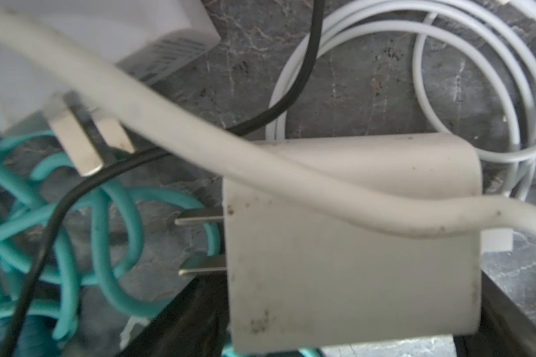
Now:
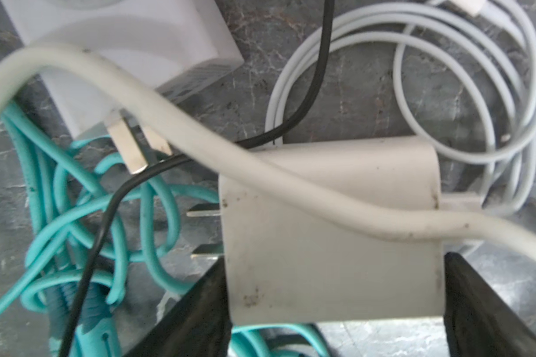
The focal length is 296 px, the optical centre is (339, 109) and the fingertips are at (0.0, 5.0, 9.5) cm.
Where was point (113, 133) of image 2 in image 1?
[56, 127]
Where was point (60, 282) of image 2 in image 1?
out of view
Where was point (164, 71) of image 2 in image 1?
[122, 45]
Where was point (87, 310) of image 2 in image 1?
[26, 351]
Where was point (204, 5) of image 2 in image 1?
out of view
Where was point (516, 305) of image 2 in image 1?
[522, 293]
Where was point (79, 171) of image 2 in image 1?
[10, 180]
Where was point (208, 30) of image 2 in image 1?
out of view
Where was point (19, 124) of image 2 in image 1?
out of view
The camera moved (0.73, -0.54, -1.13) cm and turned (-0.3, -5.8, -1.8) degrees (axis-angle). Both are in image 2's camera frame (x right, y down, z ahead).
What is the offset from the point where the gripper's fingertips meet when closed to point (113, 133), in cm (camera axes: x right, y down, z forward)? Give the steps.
Match in image 1: (56, 127)
Lens distortion: small
Corrected for the turn = (56, 127) rotated by (0.3, 5.8, 1.8) degrees = (108, 116)
Shift in y = 116 - 133 = -17 px
Pixels from centre = 116 - 109 = 7 px
Depth = (focal length * move down - pixels from centre * move ahead) / shift = (296 * (-0.54) - 7 * (-1.13)) / (-17) = (-159.84 - (-7.91)) / (-17) = -151.93 / (-17) = 8.9 cm
Right of the camera = (x - centre x) * depth / focal length = (113 - 339) * 8.9 / 296 = -6.8 cm
Down from the camera = (y - centre y) * depth / focal length = (133 - 109) * 8.9 / 296 = 0.7 cm
From the fingertips = (right, down, depth) - fingertips = (-6.8, 0.7, 8.9) - (0.0, 5.0, 9.5) = (-6.8, -4.3, -0.6) cm
Would the fingertips close on that exact spot? no
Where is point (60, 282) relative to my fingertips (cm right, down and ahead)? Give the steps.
Match in image 1: out of view, so can't triangulate
Estimated depth: about 10.3 cm
Right of the camera: about -9.7 cm
Down from the camera: about 5.7 cm
From the fingertips = (right, down, depth) - fingertips = (-9.7, 5.7, 10.3) - (0.0, 5.0, 9.5) = (-9.7, 0.7, 0.8) cm
Would the fingertips close on that exact spot? no
